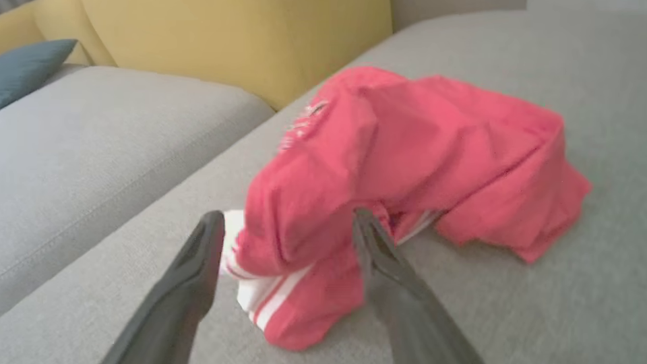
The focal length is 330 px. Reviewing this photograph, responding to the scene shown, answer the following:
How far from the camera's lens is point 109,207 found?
17.25 inches

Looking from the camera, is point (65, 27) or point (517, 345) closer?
point (517, 345)

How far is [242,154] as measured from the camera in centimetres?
36.6

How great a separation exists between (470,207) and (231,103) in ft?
1.615

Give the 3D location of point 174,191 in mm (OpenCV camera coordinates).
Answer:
(-163, 11, 345)

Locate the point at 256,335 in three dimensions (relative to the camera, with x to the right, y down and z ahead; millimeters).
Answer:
(-39, 89, 185)

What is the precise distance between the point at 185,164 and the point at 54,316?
29.9 cm

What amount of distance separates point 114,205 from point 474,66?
496 millimetres

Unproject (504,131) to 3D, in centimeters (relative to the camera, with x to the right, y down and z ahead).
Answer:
(10.8, -3.0, 20.9)

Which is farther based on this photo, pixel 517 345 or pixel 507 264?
pixel 507 264

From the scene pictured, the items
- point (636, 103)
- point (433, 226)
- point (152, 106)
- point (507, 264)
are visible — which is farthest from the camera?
point (152, 106)

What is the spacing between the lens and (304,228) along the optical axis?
0.112 meters

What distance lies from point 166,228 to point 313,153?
22.3cm

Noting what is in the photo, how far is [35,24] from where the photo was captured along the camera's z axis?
1.876 metres

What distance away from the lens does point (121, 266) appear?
26.3 cm

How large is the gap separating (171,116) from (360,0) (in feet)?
1.324

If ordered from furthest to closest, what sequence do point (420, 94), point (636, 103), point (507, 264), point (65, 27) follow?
point (65, 27)
point (636, 103)
point (420, 94)
point (507, 264)

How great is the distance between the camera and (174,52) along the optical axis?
2.695ft

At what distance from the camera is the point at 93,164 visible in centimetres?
47.8

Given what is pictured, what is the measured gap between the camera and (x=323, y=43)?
58.9 centimetres

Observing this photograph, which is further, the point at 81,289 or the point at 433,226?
the point at 81,289

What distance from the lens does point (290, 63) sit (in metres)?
0.589

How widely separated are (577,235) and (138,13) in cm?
103.1
